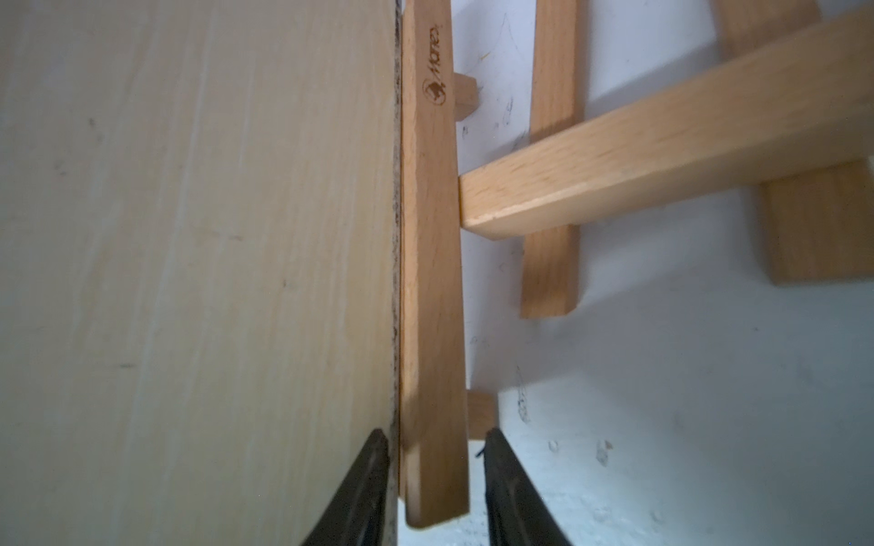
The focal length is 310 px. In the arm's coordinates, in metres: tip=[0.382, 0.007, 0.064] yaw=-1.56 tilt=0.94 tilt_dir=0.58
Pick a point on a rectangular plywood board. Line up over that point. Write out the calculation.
Rectangular plywood board: pixel (198, 126)
Where the gripper would land: (436, 444)
Offset right in the picture ~ -0.035 m
Offset up in the picture ~ 0.082 m
Picture right, in the arm's axes = (cos(yaw), sin(yaw)) = (cos(-1.56), sin(-1.56)) = (0.011, -1.000)
Picture up, in the arm's axes = (-sin(yaw), cos(yaw)) = (1.000, 0.011)
Move = offset right * picture right + offset up * picture up = -0.035 * (0.011, -1.000) + 0.082 * (1.000, 0.011) = (0.082, 0.036) m
Goal = tip + move = (0.382, 0.007) + (0.082, 0.036) = (0.464, 0.043) m
Distance to move = sqrt(0.082**2 + 0.036**2) = 0.090 m
Already lined up (within 0.02 m)? 0.090 >= 0.02, so no
